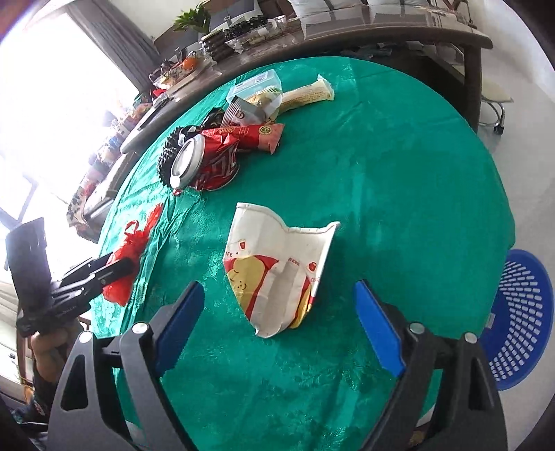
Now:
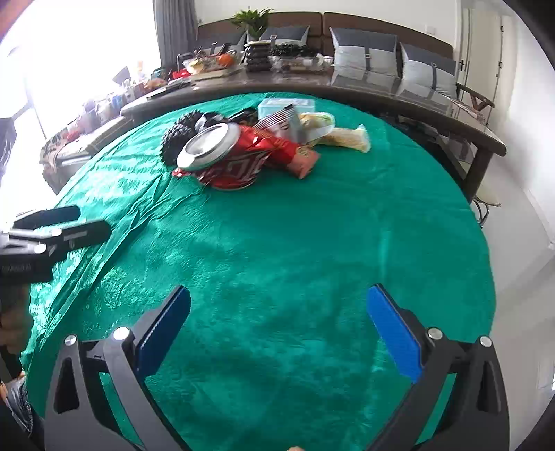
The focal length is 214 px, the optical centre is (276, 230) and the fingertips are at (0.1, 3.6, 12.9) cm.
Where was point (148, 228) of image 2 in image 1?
[170, 243]
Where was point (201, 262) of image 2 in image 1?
[211, 255]
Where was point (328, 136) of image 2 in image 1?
[289, 102]
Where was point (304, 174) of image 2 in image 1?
[273, 148]
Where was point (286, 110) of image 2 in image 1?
[234, 102]
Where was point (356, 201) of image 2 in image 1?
[325, 155]
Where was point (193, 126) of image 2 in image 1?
[177, 145]
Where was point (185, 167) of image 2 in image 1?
[177, 187]
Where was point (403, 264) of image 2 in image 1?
[381, 204]
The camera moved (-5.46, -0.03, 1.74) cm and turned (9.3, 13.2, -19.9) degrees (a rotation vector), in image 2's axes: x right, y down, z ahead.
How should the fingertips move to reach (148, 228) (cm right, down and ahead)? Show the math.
Same point in image 1: (170, 243)
Lens distortion: large, but it has little effect on this depth
Corrected for the turn = (170, 243) rotated by (-9.3, -13.2, 19.9) degrees = (95, 230)
Parallax in x = 95 − 148 = -53 px
Pixels from centre = 95 − 276 = -181 px
Depth = (focal length × move right − pixels from centre × move ahead) ÷ parallax = (214 × (-5.46) − (-181) × 1.74) ÷ (-53) = (-1168.44 − (-314.94)) ÷ (-53) = -853.5 ÷ (-53) = 16.1 cm
Right of the camera ≈ -11.0 cm
Down from the camera ≈ -0.2 cm
From the fingertips = (right, down, depth) − fingertips = (-11.0, -0.2, 16.1) − (0.1, 3.6, 12.9) = (-11.1, -3.8, 3.2) cm
If I closed now, would that point be between the fingertips? no
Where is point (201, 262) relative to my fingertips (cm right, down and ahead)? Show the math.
Same point in image 1: (211, 255)
Lens distortion: small
Corrected for the turn = (211, 255) rotated by (-9.3, -13.2, 19.9) degrees = (138, 259)
Parallax in x = 138 − 201 = -63 px
Pixels from centre = 138 − 276 = -138 px
Depth = (focal length × move right − pixels from centre × move ahead) ÷ parallax = (214 × (-5.46) − (-138) × 1.74) ÷ (-63) = (-1168.44 − (-240.12)) ÷ (-63) = -928.32 ÷ (-63) = 14.7 cm
Right of the camera ≈ -5.5 cm
Down from the camera ≈ 2.3 cm
From the fingertips = (right, down, depth) − fingertips = (-5.5, 2.3, 14.7) − (0.1, 3.6, 12.9) = (-5.6, -1.3, 1.8) cm
If I closed now, would that point be between the fingertips? no
